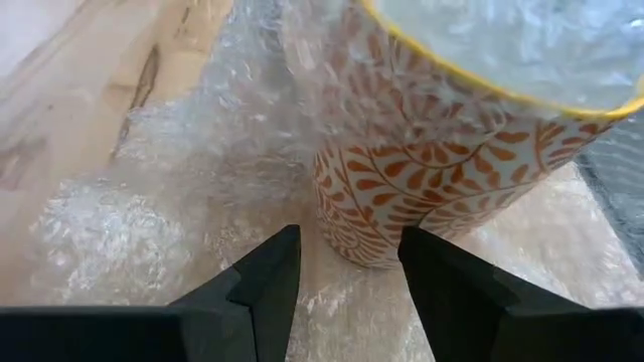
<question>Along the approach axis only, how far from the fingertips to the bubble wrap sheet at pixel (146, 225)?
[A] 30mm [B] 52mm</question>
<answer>A</answer>
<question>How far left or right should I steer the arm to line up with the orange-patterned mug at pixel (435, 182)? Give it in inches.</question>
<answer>Right 0.7in.</answer>
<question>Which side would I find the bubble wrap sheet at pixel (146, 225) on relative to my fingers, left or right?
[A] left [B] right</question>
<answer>A</answer>
